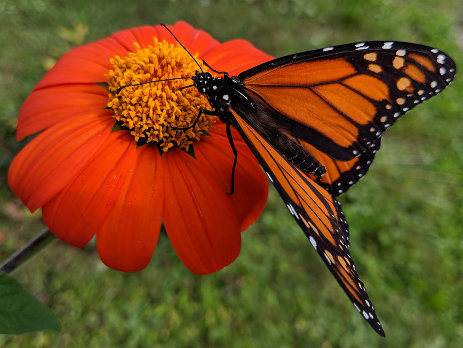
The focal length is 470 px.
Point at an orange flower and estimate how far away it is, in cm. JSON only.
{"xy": [138, 152], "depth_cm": 8.7}
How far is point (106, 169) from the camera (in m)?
0.084
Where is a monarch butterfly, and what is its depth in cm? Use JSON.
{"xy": [325, 128], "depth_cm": 9.3}
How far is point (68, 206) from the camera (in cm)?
8.1
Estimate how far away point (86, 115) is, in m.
0.088
